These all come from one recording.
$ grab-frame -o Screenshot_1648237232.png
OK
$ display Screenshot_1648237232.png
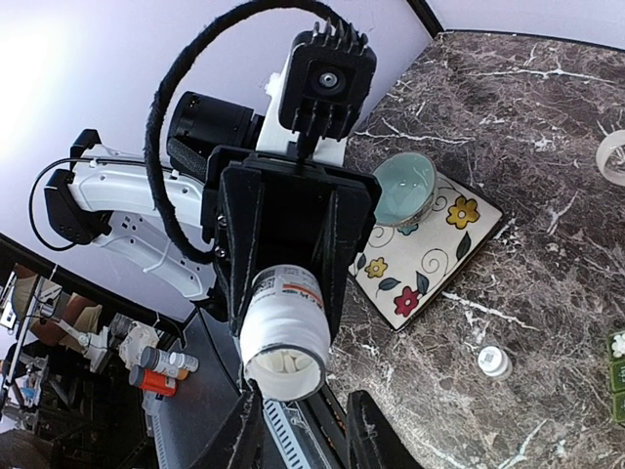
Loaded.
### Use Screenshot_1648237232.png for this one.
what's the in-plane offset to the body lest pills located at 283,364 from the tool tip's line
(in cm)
Left: 0.7 centimeters, then up: 0.8 centimeters.

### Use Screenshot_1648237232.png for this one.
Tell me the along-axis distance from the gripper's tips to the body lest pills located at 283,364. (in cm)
Around 1.0 centimeters.

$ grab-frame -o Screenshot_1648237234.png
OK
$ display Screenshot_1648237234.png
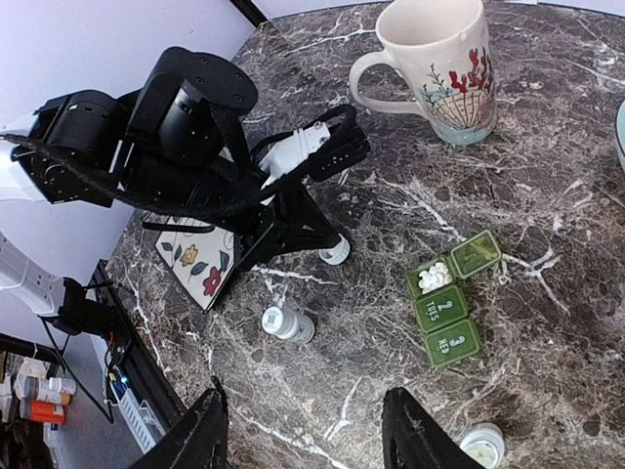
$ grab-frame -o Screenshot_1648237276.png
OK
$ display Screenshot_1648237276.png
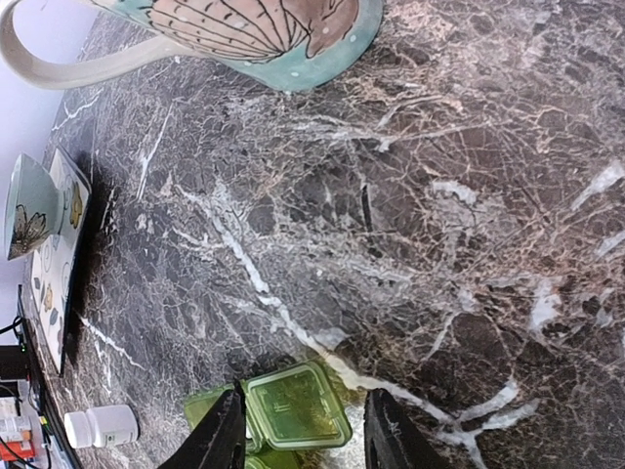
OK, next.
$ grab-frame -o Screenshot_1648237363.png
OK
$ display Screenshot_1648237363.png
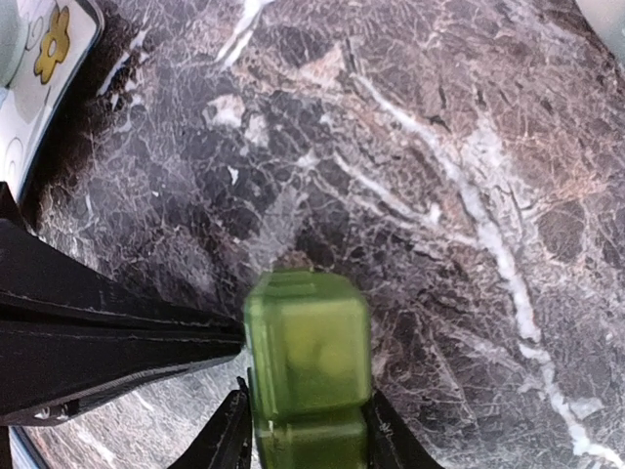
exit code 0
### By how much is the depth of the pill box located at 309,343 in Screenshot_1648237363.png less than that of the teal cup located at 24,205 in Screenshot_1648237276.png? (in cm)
18.3 centimeters.

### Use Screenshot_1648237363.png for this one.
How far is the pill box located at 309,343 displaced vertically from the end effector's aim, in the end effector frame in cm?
Up: 4.2 centimeters.

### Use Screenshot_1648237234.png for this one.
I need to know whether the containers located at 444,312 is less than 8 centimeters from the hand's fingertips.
No.

